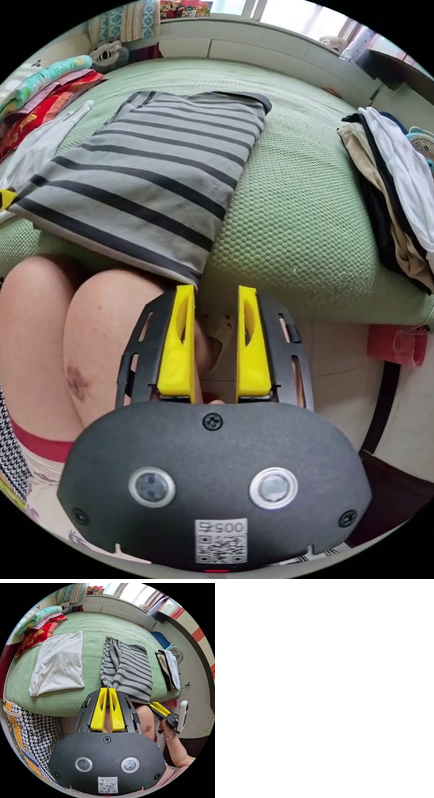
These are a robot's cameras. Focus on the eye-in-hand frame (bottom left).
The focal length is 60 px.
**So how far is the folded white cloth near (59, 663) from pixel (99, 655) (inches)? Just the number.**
8.9

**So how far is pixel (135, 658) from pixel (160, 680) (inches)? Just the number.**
12.4

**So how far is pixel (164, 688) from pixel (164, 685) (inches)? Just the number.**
1.1

